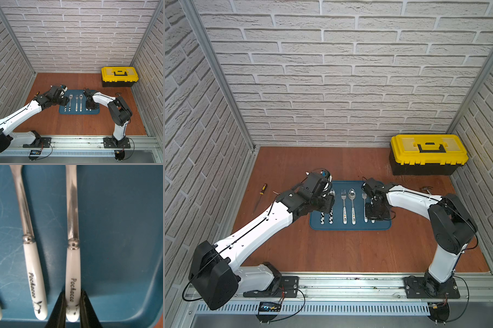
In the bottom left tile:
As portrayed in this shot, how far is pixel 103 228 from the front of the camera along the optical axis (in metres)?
0.073

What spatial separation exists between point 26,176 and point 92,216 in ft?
0.168

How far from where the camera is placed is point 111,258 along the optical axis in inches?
3.28

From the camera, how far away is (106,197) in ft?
0.214

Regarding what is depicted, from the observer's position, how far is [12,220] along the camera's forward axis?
6.6 centimetres

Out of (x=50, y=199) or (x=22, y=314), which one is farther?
(x=22, y=314)

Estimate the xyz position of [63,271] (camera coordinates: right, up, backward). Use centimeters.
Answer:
(-1.8, -2.2, -8.6)

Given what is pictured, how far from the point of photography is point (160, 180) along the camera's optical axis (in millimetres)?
64

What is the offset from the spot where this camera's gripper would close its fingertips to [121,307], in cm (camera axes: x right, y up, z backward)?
(5.2, -1.4, -1.2)

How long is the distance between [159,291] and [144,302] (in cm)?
2.2

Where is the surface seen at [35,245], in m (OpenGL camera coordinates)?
(-0.037, 0.000, -0.071)

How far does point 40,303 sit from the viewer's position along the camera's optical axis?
0.279 ft

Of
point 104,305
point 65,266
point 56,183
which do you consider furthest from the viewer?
point 104,305

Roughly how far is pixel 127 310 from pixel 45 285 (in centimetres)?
9.8

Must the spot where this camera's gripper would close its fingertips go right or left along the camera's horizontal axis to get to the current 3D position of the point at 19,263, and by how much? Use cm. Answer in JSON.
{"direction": "left", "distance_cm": 5.1}

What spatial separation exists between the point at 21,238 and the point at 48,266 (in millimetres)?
32

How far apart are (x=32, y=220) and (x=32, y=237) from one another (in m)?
0.013

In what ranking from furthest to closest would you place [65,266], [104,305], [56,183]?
[104,305] > [65,266] > [56,183]

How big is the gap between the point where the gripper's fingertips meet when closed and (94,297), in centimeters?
2.1

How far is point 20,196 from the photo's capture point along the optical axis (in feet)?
0.195

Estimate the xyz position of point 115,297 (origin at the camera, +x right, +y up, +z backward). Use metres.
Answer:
(0.035, -0.050, -0.101)

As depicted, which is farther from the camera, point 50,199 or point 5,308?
point 5,308

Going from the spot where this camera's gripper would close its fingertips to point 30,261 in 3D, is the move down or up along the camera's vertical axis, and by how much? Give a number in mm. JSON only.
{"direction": "up", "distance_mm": 38}

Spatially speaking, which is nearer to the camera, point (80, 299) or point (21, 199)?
point (21, 199)

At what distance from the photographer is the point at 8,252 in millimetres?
75

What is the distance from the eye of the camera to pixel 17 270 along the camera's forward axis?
0.272ft

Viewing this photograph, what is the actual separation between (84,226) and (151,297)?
0.099 m
